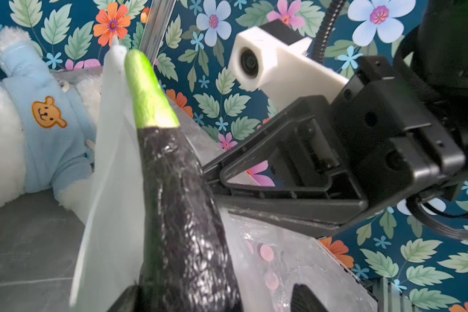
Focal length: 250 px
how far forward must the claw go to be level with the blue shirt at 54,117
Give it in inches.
8in

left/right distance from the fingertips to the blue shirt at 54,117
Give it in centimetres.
19cm to the left

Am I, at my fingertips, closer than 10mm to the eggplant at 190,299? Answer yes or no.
No

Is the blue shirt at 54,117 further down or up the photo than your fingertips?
Up

